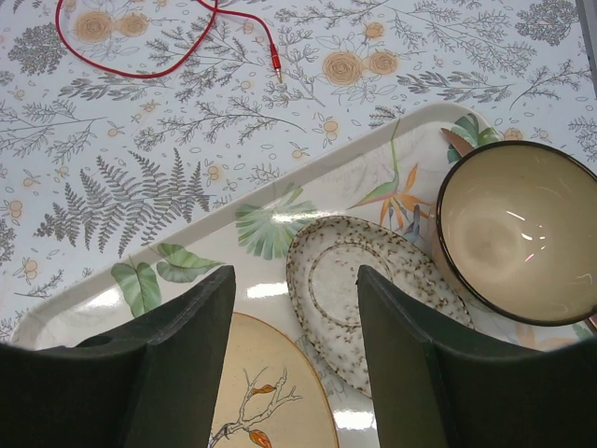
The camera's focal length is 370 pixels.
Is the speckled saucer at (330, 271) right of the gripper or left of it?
Right.
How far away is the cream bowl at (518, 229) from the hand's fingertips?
22.9 cm.
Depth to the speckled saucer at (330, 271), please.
29.7 cm.
